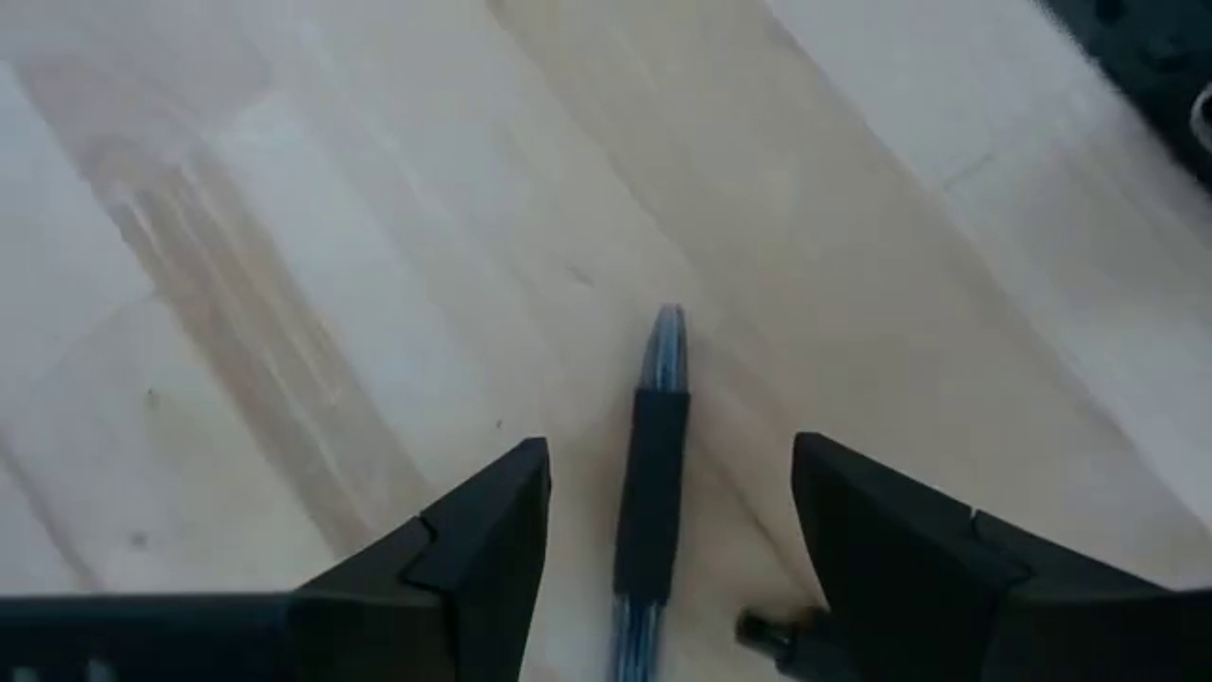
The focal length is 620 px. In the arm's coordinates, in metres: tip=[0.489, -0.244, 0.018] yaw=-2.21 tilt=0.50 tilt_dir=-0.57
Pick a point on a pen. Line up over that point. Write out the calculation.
Pen: pixel (654, 455)
Spot straight below the gripper: (666, 454)
Gap right in the picture ≈ -0.003 m
Gap up in the picture ≈ 0.000 m
Picture right, in the arm's axes = (cos(yaw), sin(yaw)) = (cos(-2.21), sin(-2.21)) = (-0.597, -0.803)
Picture up, in the arm's axes = (-sin(yaw), cos(yaw)) = (0.803, -0.597)
Move = gap right × picture right + gap up × picture up = -0.003 × (-0.597, -0.803) + 0.000 × (0.803, -0.597) = (0.002, 0.002) m
Goal = tip + move = (0.489, -0.244) + (0.002, 0.002) = (0.491, -0.242) m
Distance to move = √(0.002² + 0.002²) = 0.003 m
Lined up already (within 0.02 m)? 0.003 < 0.02, so yes
